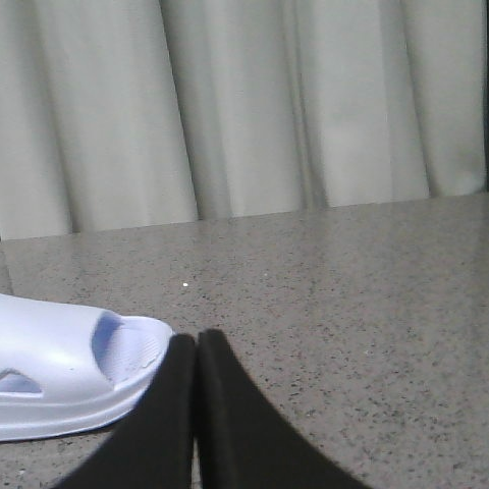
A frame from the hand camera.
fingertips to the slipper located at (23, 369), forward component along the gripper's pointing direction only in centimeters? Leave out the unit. 12.9
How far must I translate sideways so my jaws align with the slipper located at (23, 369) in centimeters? 9.2 to the left
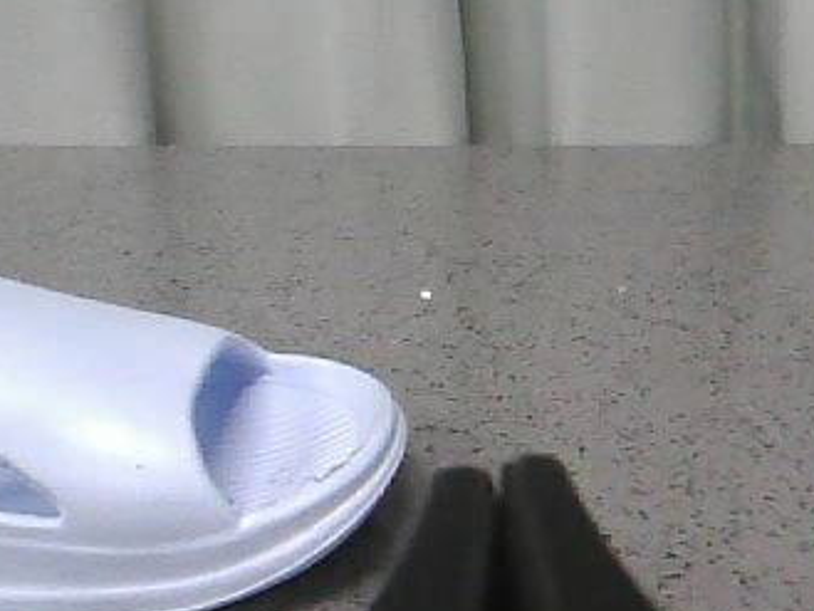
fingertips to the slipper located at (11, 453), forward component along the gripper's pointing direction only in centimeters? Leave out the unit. 13.2
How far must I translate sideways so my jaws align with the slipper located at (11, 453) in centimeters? 10.5 to the left
